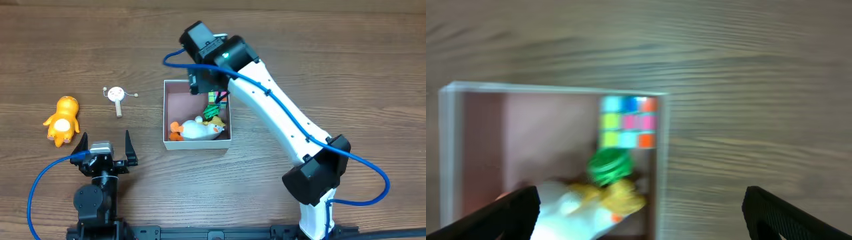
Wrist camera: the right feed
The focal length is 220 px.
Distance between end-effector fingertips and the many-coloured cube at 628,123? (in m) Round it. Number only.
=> 0.14
